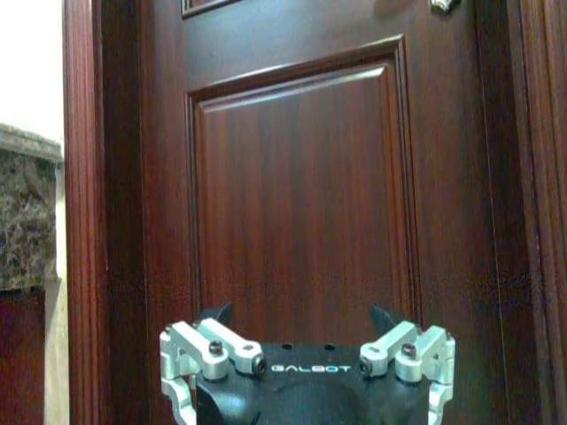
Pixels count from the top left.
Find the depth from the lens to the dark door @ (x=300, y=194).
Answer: 55.9 cm
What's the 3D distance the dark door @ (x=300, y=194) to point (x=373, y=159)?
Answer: 14.3 cm
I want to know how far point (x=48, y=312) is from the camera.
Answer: 57.2 cm
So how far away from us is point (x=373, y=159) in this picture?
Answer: 52.3 cm
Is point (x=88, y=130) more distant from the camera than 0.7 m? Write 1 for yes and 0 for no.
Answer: 0
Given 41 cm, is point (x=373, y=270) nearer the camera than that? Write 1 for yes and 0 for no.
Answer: 0
